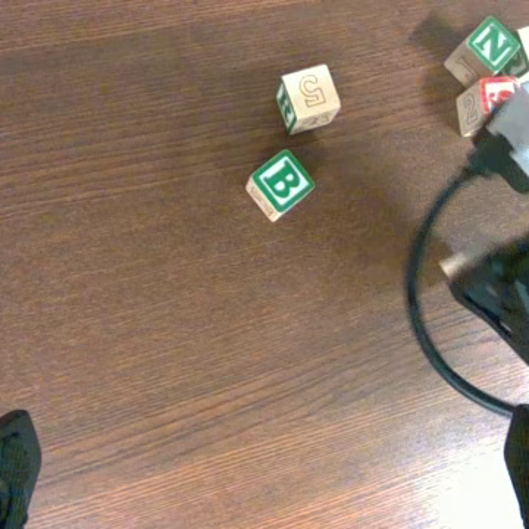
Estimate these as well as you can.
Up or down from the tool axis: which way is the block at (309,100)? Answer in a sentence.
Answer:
In the gripper's frame, the vertical direction toward the block at (309,100) is up.
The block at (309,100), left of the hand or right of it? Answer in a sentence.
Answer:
The side of the gripper that the block at (309,100) is on is the right.
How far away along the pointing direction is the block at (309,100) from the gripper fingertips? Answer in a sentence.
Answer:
Ignoring sideways offset, the block at (309,100) is ahead of the fingertips along the gripper's axis by 243 millimeters.
